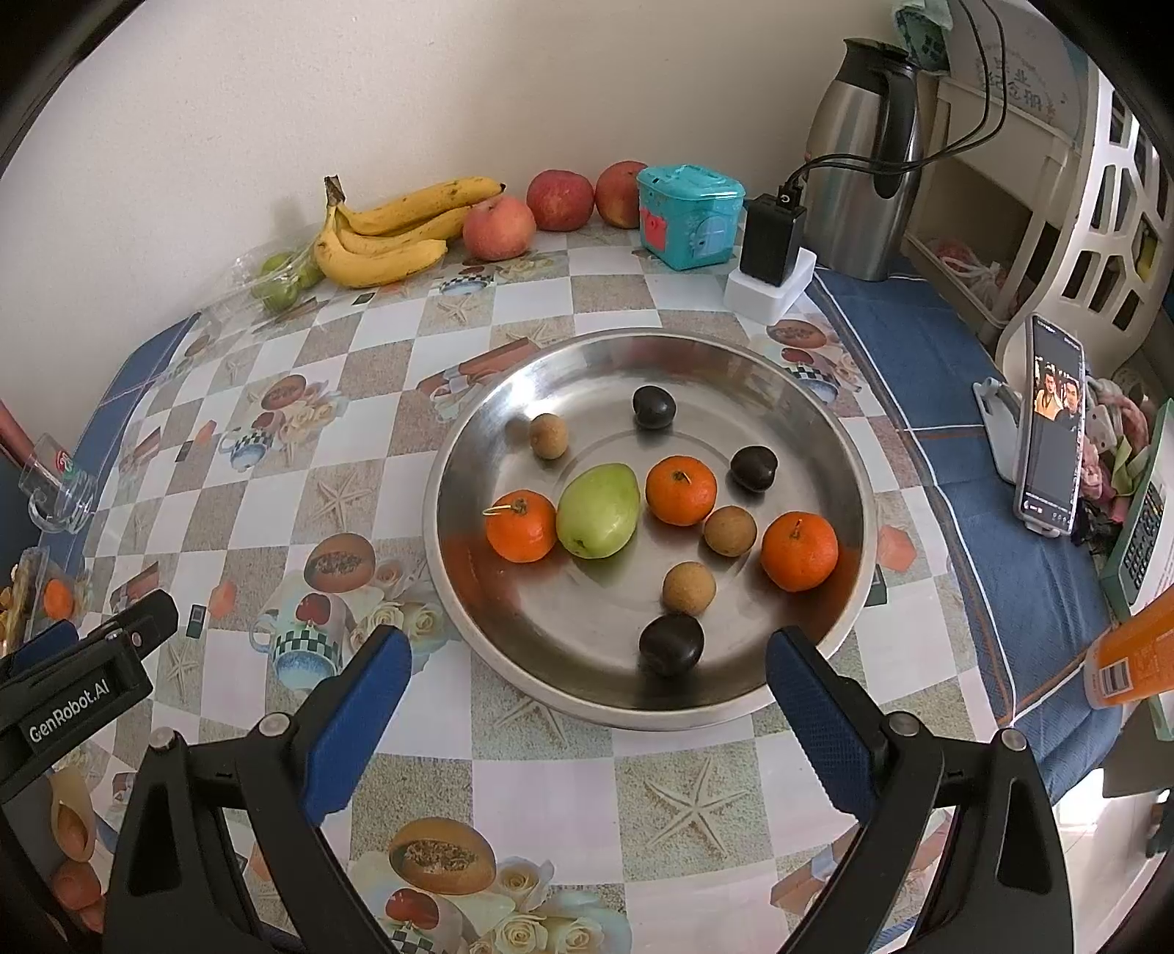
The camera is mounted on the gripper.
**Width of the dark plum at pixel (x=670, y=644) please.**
Probably around 2.9 cm.

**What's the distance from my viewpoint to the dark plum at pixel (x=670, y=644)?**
The dark plum at pixel (x=670, y=644) sits about 18.9 cm away.

